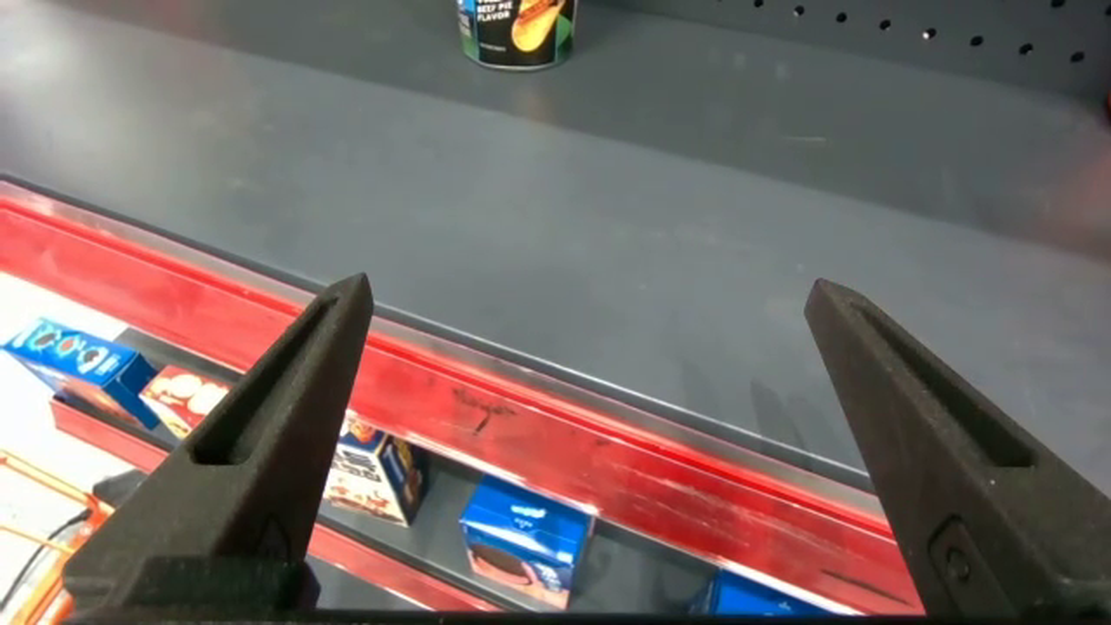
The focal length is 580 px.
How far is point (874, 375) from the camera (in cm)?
9.7
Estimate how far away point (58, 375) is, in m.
0.532
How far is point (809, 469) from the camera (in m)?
0.166
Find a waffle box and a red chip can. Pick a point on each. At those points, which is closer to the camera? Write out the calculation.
Waffle box: at (94, 370), depth ≈ 51.8 cm
Red chip can: at (518, 32), depth ≈ 29.8 cm
Compare the depths: 29.8 < 51.8
Answer: red chip can
